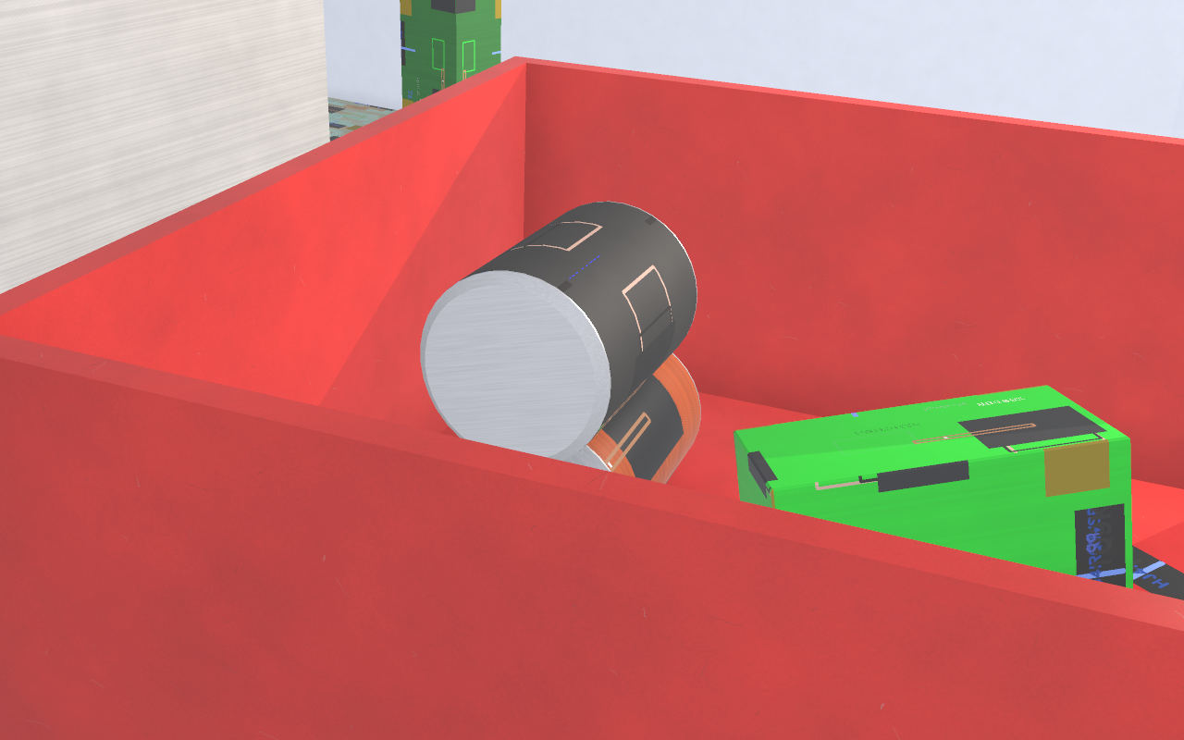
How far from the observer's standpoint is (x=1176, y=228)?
60.3cm

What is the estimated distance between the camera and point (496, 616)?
0.32 meters

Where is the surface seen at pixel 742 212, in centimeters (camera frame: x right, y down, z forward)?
(7.6, -8.0, 67.6)

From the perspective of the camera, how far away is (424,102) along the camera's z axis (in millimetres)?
607

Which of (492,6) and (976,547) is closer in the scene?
(976,547)

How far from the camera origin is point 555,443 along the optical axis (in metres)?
0.47

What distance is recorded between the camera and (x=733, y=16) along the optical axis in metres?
4.12

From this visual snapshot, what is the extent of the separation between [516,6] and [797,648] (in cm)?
437.9

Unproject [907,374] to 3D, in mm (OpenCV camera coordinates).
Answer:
(160, 2, 677)

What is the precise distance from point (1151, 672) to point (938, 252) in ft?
1.32

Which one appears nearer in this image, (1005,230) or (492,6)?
(1005,230)

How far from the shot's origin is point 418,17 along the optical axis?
0.78 m

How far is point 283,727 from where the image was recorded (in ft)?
1.21

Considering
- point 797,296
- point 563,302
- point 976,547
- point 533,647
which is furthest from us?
point 797,296

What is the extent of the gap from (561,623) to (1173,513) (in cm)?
41.9

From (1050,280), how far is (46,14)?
2.064ft

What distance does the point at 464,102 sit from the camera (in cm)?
62.8

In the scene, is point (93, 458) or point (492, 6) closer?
point (93, 458)

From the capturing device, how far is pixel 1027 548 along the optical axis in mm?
490

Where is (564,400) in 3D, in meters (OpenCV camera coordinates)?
(-0.010, 0.010, 0.465)

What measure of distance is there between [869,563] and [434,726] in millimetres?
130

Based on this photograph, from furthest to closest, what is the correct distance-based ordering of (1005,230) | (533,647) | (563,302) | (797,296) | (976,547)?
(797,296) → (1005,230) → (976,547) → (563,302) → (533,647)

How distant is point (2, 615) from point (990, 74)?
148.49 inches
